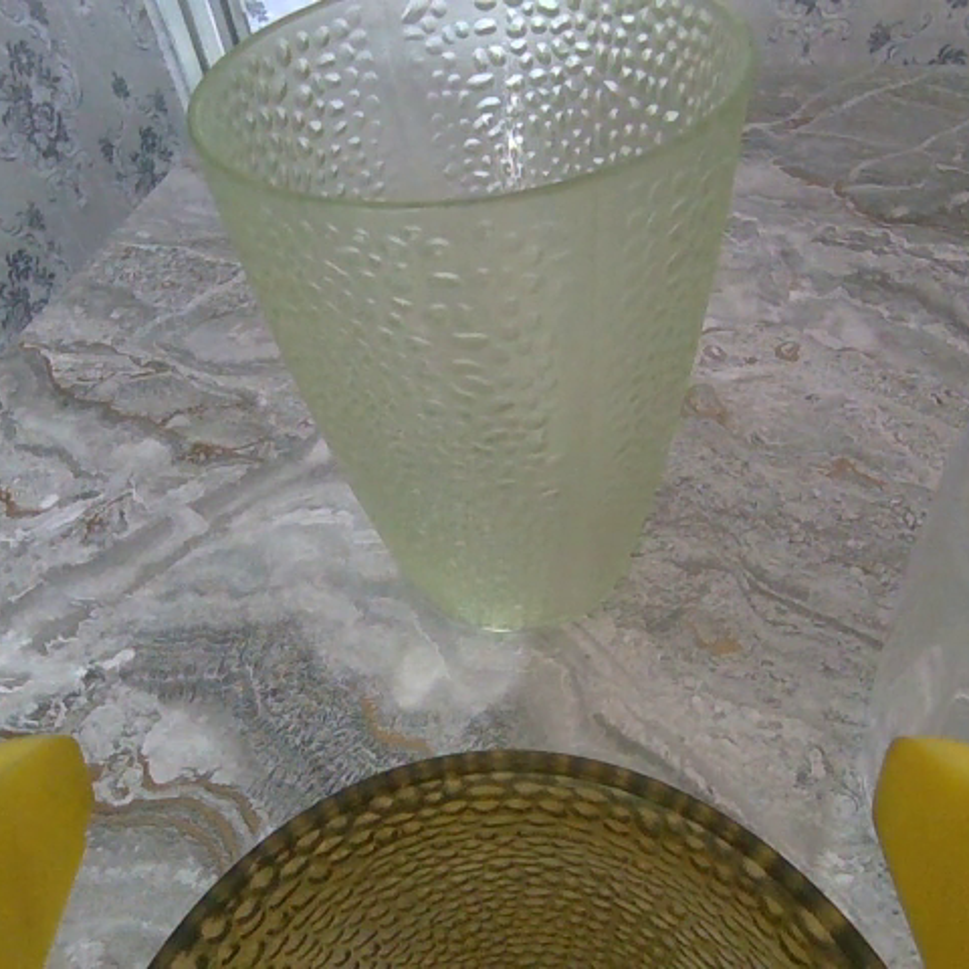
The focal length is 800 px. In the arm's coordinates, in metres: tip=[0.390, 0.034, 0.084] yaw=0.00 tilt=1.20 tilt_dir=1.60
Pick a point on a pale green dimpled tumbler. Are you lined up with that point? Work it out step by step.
Pale green dimpled tumbler: pixel (414, 140)
Going straight down, the gripper lands at: (513, 931)
Error right in the image ≈ -0.009 m
Error up in the image ≈ 0.111 m
Image right, in the arm's axes = (cos(yaw), sin(yaw)) = (cos(0.00), sin(0.00)) = (1.000, 0.000)
Image up, in the arm's axes = (-sin(yaw), cos(yaw)) = (0.000, 1.000)
Move = error right × image right + error up × image up = -0.009 × (1.000, 0.000) + 0.111 × (0.000, 1.000) = (-0.009, 0.111) m
New position = tip + move = (0.390, 0.034) + (-0.009, 0.111) = (0.381, 0.145) m
Distance to move = √((-0.009)² + 0.111²) = 0.111 m
Lined up (within 0.02 m)? 0.111 ≥ 0.02, so no
